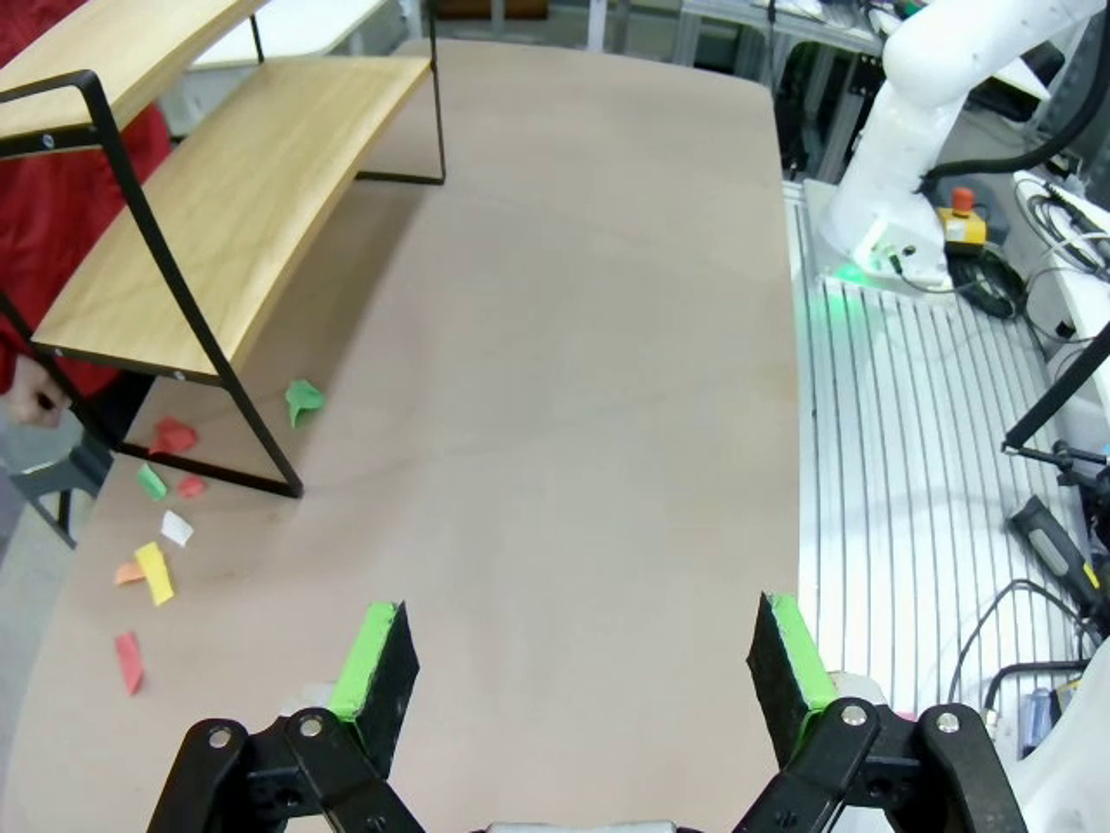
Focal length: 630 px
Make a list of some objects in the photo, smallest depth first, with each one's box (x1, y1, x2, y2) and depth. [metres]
- red paper piece: [114, 632, 144, 696]; 0.389 m
- wooden shelf: [35, 57, 430, 375]; 0.415 m
- orange paper piece: [114, 561, 146, 587]; 0.420 m
- yellow paper piece: [135, 543, 175, 606]; 0.427 m
- white paper piece: [161, 510, 194, 547]; 0.447 m
- green paper piece: [137, 463, 168, 502]; 0.467 m
- red paper piece: [177, 476, 206, 498]; 0.468 m
- red paper piece: [151, 416, 198, 455]; 0.490 m
- green paper piece: [284, 378, 326, 429]; 0.513 m
- black handheld tool: [1011, 496, 1110, 637]; 0.606 m

